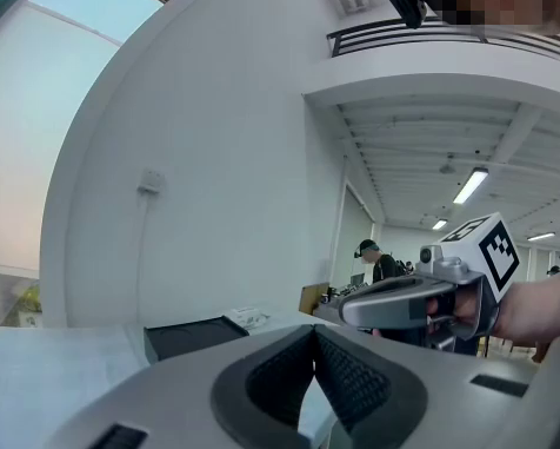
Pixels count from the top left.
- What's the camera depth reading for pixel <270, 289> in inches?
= 49.4
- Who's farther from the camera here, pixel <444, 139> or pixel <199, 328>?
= pixel <444, 139>
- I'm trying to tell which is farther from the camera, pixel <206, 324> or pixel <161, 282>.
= pixel <161, 282>
